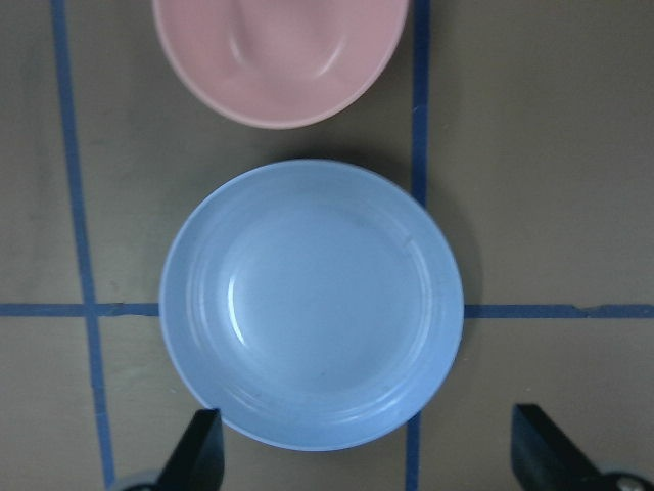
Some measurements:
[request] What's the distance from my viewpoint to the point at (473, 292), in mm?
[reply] About 327 mm.
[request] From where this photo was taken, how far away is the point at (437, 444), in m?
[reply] About 0.351 m.
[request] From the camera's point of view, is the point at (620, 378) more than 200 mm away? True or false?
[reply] True.
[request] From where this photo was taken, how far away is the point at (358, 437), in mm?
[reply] About 335 mm.
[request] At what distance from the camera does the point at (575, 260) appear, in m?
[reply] About 0.318 m.
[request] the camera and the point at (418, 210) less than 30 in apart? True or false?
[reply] True.
